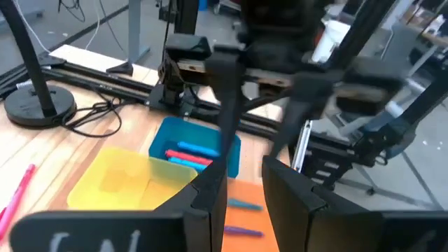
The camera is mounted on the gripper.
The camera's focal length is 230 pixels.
To reach the blue marker at x=193, y=148, the hand has to go left.
The separation between the fingertips and the yellow tray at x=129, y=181 measures 411 mm.
The forward offset of the blue marker at x=193, y=148 from the gripper's fingertips along the approach axis is 393 mm.
